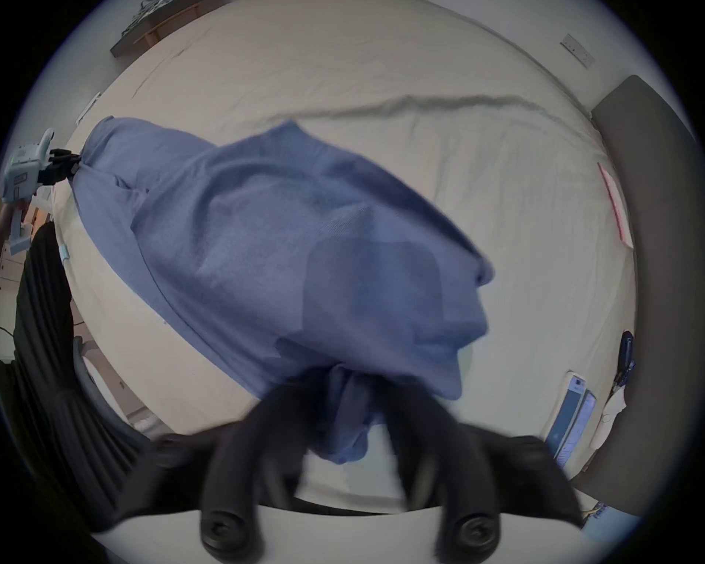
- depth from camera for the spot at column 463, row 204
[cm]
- 14.0 cm
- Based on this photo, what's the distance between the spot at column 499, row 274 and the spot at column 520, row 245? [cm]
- 4.1 cm
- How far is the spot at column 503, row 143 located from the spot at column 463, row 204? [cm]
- 11.8 cm
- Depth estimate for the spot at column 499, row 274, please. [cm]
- 13.7 cm
